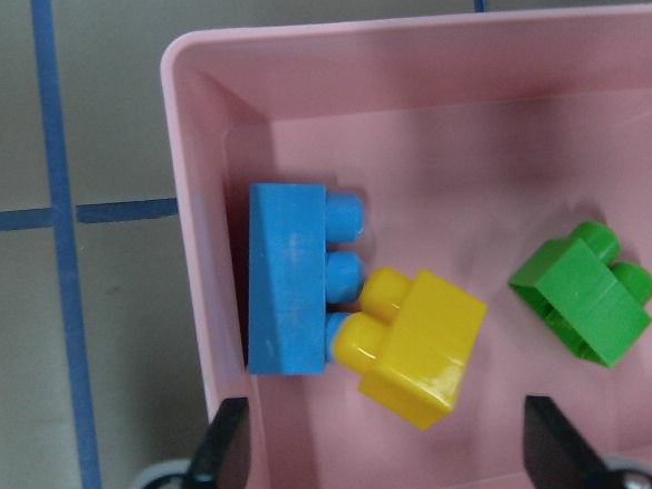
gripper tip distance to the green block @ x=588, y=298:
0.163 m
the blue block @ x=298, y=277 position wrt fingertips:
left by 0.039 m, up by 0.020 m, forward by 0.098 m
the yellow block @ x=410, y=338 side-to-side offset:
right by 0.015 m
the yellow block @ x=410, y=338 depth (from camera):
0.241 m
